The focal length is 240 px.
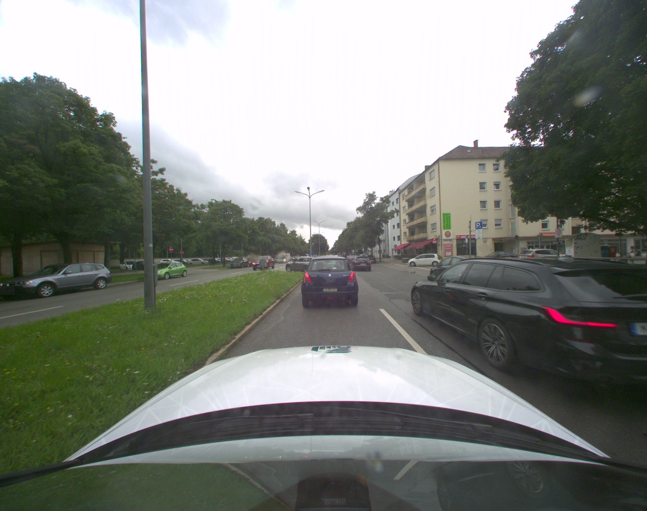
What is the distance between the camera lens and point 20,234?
63.0 ft

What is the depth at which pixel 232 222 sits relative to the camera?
126 feet

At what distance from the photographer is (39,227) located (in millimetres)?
19876

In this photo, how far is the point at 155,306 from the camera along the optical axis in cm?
556

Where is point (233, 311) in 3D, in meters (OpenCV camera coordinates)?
(-2.11, 1.26, 5.36)

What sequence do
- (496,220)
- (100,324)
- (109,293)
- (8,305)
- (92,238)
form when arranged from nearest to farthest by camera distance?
(100,324) → (8,305) → (109,293) → (92,238) → (496,220)

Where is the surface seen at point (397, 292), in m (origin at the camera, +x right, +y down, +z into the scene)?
(2.73, 1.49, 9.56)

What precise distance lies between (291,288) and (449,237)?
3154cm

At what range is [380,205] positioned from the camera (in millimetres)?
40591

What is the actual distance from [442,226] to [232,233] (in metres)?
31.7

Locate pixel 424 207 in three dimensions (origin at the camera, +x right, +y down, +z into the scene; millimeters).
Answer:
(16939, -7974, 42462)

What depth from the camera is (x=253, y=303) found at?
6334 mm

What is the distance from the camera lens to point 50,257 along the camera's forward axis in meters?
26.4

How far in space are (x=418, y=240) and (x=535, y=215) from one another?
24455 mm

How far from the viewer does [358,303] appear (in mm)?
7017

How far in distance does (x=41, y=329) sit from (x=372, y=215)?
39.0m

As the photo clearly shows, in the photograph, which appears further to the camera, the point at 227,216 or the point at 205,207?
the point at 205,207

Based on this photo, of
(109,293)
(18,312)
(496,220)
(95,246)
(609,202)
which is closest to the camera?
(18,312)

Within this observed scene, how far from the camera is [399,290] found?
10.2 metres

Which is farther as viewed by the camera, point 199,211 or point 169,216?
point 199,211

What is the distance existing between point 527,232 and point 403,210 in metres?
23.2

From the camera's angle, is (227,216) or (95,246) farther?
(227,216)

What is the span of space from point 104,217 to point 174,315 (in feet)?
61.9
